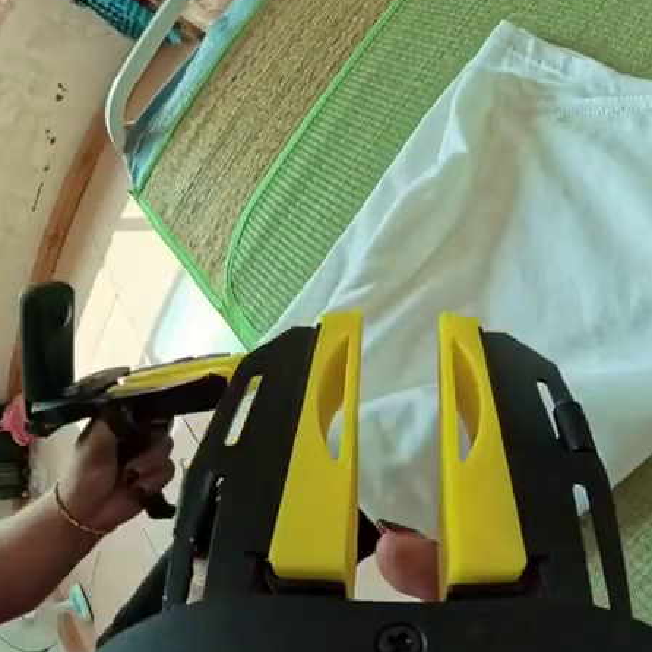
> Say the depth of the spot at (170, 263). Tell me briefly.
148.7cm, roughly.
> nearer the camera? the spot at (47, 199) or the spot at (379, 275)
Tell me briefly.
The spot at (379, 275).
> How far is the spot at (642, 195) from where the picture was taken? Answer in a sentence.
It's roughly 19.3cm from the lens.
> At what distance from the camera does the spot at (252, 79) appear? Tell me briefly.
Approximately 45.9cm.
